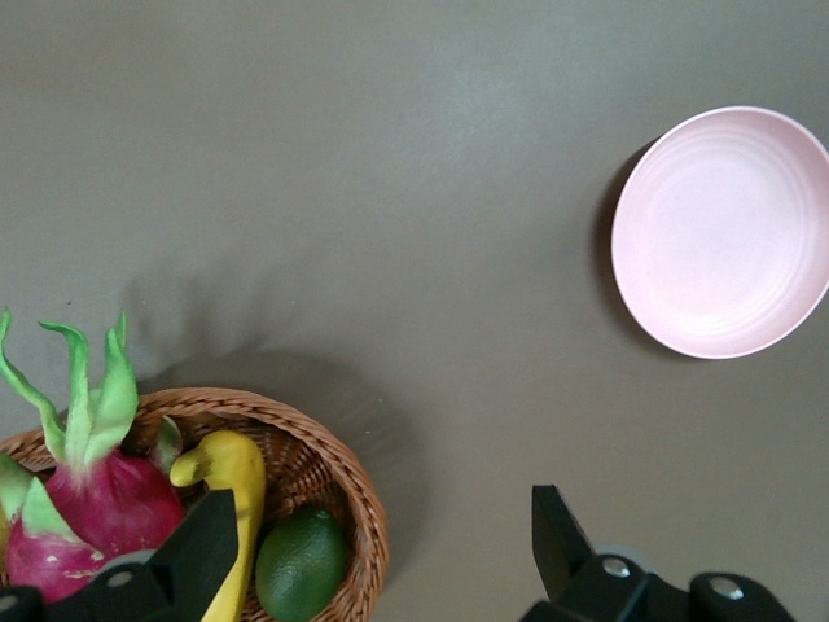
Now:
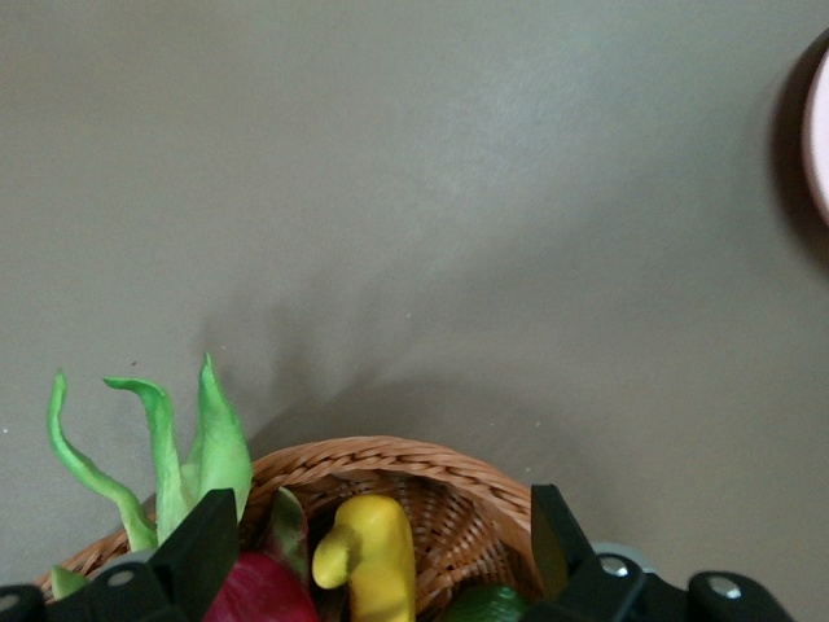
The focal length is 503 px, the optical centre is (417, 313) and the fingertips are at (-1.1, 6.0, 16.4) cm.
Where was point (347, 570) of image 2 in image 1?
[194, 477]
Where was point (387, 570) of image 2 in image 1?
[234, 485]
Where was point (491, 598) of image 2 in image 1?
[311, 516]
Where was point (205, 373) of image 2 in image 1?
[110, 333]
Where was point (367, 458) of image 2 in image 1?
[231, 404]
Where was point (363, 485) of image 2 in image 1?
[238, 423]
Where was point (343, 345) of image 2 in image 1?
[239, 316]
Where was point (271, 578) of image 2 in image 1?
[148, 477]
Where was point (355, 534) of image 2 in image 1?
[207, 455]
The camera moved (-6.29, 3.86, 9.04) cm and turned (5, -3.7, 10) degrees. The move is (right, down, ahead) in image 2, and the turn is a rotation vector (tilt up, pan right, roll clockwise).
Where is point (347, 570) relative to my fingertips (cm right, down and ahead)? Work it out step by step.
Match in image 1: (194, 477)
Lens distortion: small
Corrected for the turn = (194, 477) rotated by (-5, 3.7, -10) degrees = (260, 557)
Disparity in x = 260 − 347 = -87 px
Pixels from centre = 260 − 417 = -157 px
Depth = (focal length × move right − pixels from centre × move ahead) / disparity = (503 × (-6.29) − (-157) × 9.04) / (-87) = (-3163.87 − (-1419.28)) / (-87) = -1744.59 / (-87) = 20.1 cm
Right of the camera = (x − centre x) × depth / focal length = (347 − 417) × 20.1 / 503 = -2.8 cm
Down from the camera = (y − centre y) × depth / focal length = (570 − 313) × 20.1 / 503 = 10.3 cm
Offset = (right, down, depth) − fingertips = (-2.8, 10.3, 20.1) − (-1.1, 6.0, 16.4) = (-1.7, 4.3, 3.7) cm
Between the fingers? no
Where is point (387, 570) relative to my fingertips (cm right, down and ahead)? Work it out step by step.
Match in image 1: (234, 485)
Lens distortion: small
Corrected for the turn = (234, 485) rotated by (-5, 3.7, -10) degrees = (301, 559)
Disparity in x = 301 − 387 = -86 px
Pixels from centre = 301 − 417 = -116 px
Depth = (focal length × move right − pixels from centre × move ahead) / disparity = (503 × (-6.29) − (-116) × 9.04) / (-86) = (-3163.87 − (-1048.64)) / (-86) = -2115.23 / (-86) = 24.6 cm
Right of the camera ≈ -1.5 cm
Down from the camera ≈ 12.8 cm
Offset = (right, down, depth) − fingertips = (-1.5, 12.8, 24.6) − (-1.1, 6.0, 16.4) = (-0.4, 6.8, 8.2) cm
Between the fingers? no
